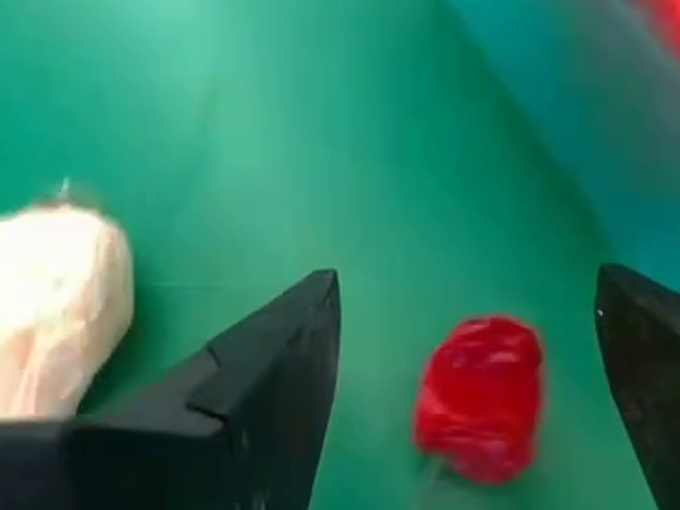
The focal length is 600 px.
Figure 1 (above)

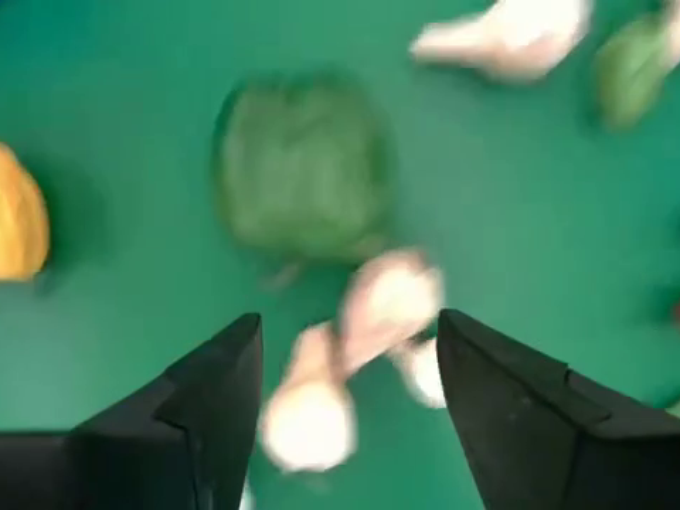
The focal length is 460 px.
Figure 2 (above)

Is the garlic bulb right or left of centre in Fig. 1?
left
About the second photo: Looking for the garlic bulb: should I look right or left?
right
